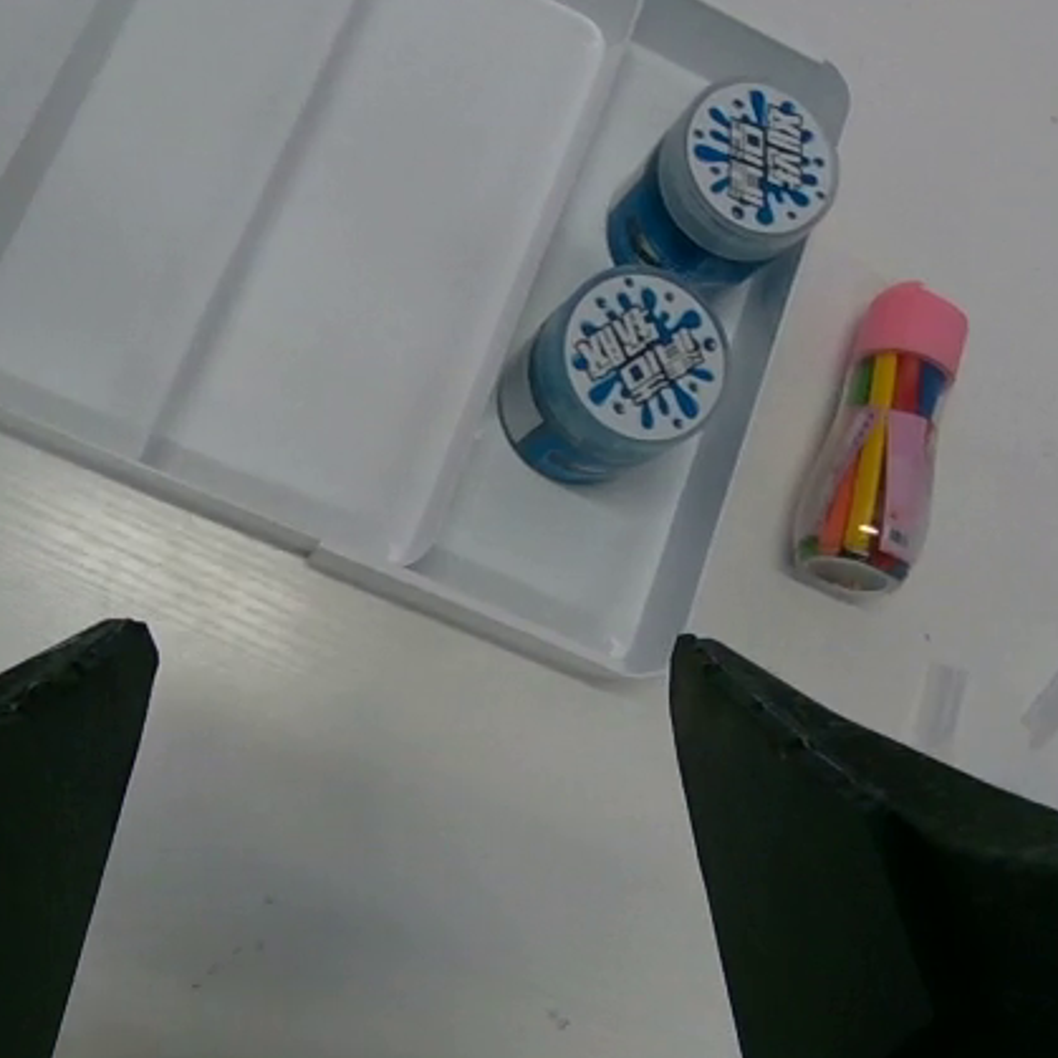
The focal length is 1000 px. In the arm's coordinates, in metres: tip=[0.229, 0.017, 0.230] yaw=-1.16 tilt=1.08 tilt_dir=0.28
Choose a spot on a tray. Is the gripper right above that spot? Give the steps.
Tray: pixel (210, 208)
Where the gripper would land: (281, 688)
Offset right in the picture ≈ -0.035 m
Offset up in the picture ≈ 0.181 m
Picture right, in the arm's axes = (cos(yaw), sin(yaw)) = (cos(-1.16), sin(-1.16)) = (0.399, -0.917)
Picture up, in the arm's axes = (-sin(yaw), cos(yaw)) = (0.917, 0.399)
Move = offset right × picture right + offset up × picture up = -0.035 × (0.399, -0.917) + 0.181 × (0.917, 0.399) = (0.152, 0.104) m
Goal = tip + move = (0.229, 0.017) + (0.152, 0.104) = (0.381, 0.121) m
Distance to move = √(0.152² + 0.104²) = 0.184 m
Lined up (within 0.02 m)? 0.184 ≥ 0.02, so no
